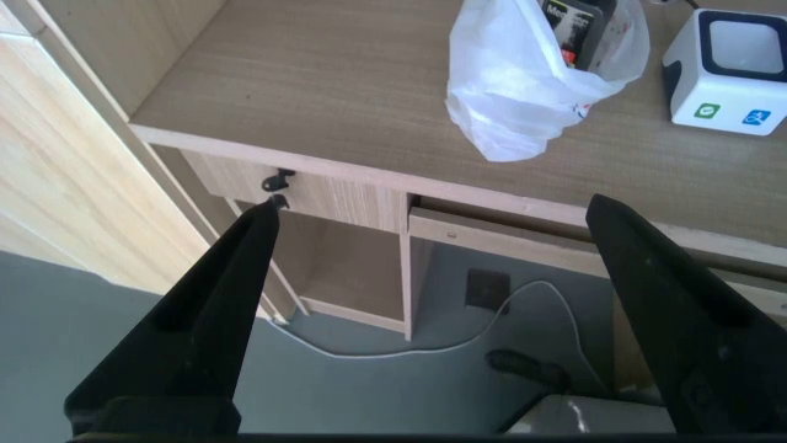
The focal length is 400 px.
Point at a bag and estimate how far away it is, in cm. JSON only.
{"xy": [520, 96], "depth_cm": 32.5}
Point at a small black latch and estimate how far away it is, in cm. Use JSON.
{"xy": [274, 183], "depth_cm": 44.6}
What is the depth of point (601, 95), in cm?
34.0
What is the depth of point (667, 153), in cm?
39.8
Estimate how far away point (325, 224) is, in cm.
100.5
